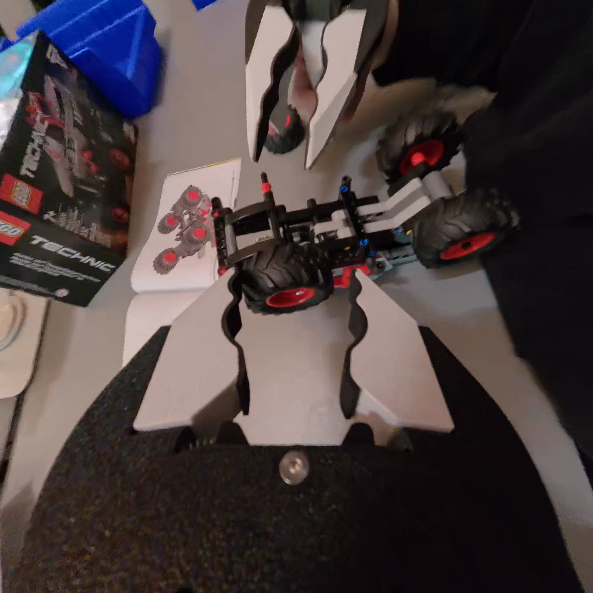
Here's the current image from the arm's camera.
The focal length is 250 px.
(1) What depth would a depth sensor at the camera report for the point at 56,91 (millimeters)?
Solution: 309 mm.
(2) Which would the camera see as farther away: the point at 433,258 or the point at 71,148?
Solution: The point at 71,148.
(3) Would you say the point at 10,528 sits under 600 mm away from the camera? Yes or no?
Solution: Yes.
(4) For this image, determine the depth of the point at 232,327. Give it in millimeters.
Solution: 99 mm.
